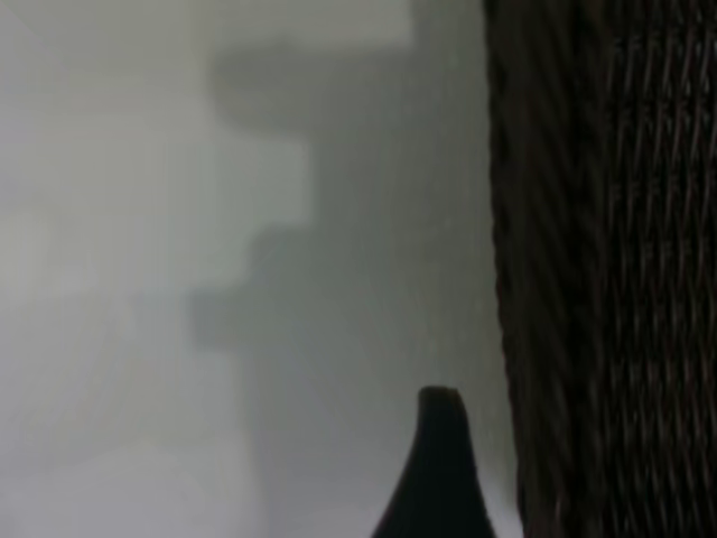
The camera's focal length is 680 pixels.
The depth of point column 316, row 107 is 249 millimeters.
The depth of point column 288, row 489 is 270 millimeters.
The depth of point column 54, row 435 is 264 millimeters.
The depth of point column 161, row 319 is 259 millimeters.
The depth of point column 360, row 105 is 249 millimeters.
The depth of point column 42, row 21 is 242 millimeters.
